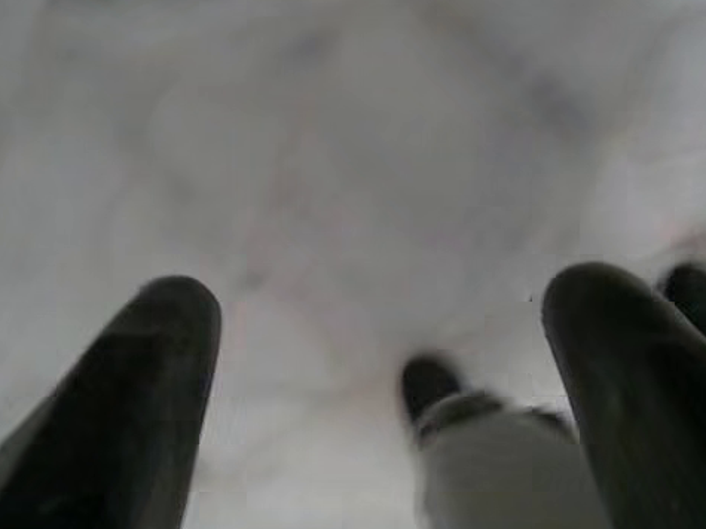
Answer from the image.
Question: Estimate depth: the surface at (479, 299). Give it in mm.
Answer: It's roughly 633 mm from the lens.

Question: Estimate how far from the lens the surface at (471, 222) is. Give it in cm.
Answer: That's 63.4 cm.

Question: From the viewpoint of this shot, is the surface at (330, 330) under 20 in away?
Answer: No.

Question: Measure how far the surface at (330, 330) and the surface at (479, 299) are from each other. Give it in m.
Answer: About 0.160 m.

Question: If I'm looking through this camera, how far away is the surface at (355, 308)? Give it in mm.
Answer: That's 641 mm.

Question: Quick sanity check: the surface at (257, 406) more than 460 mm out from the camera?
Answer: Yes.

